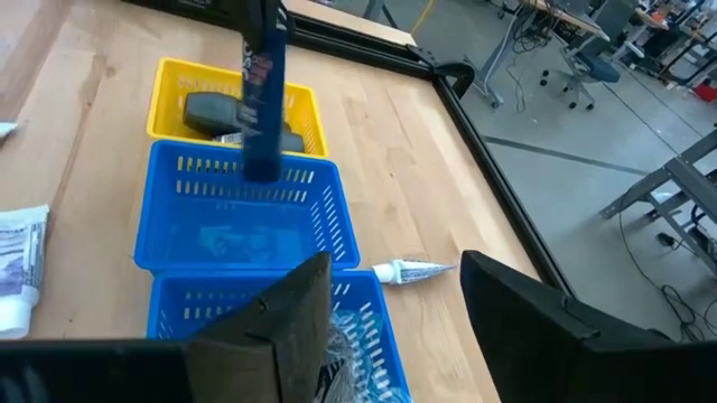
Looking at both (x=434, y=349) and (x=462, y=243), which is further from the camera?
(x=462, y=243)

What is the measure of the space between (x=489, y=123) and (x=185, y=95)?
2602mm

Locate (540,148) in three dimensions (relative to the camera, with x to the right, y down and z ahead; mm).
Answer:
(1372, -418, 2745)

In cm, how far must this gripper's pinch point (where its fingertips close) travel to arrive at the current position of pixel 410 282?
26.4

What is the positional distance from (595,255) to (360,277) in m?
2.333

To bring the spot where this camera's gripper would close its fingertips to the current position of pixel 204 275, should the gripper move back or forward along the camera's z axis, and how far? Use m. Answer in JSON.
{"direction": "forward", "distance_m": 0.117}

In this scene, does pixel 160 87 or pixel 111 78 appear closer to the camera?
pixel 160 87

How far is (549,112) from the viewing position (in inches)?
129.82

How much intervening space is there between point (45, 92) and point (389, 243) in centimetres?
35.6

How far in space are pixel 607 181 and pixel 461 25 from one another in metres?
2.211

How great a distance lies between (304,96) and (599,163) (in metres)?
3.345

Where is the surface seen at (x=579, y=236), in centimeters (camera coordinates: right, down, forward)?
(133.7, 20.4, 219.3)

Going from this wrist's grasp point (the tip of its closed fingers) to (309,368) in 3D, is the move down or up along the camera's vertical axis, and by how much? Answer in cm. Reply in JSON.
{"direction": "down", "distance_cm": 1.8}

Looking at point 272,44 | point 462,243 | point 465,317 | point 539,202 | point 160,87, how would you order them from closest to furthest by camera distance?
point 272,44 → point 160,87 → point 465,317 → point 462,243 → point 539,202

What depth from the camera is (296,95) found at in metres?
0.399

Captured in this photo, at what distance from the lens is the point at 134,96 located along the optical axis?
370mm

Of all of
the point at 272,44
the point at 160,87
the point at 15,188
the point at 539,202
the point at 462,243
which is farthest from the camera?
the point at 539,202

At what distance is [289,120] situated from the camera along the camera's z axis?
16.13 inches

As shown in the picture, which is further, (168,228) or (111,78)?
(111,78)

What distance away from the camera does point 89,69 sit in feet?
1.207

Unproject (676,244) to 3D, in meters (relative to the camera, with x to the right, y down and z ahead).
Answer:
(2.300, 0.301, 2.613)

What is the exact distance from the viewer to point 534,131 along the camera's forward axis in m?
2.899

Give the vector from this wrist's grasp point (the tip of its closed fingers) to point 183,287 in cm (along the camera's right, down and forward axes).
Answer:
(-12.2, 3.4, 11.7)

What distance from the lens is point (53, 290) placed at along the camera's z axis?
23.8 cm

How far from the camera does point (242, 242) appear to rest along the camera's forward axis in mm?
314

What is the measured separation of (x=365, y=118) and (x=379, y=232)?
0.198m

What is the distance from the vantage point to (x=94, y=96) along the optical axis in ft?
1.149
